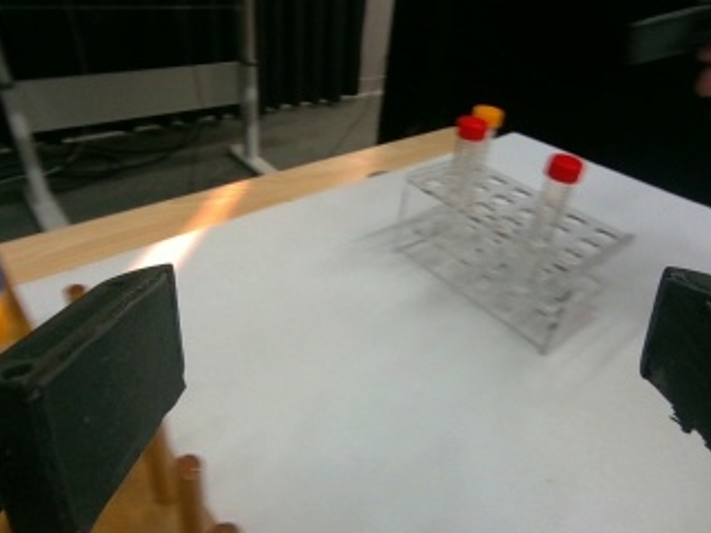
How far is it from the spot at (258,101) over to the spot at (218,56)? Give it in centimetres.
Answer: 30.3 centimetres
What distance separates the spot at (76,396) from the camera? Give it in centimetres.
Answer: 6.1 centimetres
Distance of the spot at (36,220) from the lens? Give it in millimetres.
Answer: 1516 millimetres
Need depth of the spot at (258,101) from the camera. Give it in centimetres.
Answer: 236.9 centimetres
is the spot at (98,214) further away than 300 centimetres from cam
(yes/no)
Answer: no
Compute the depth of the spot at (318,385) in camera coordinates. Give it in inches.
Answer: 11.5 inches
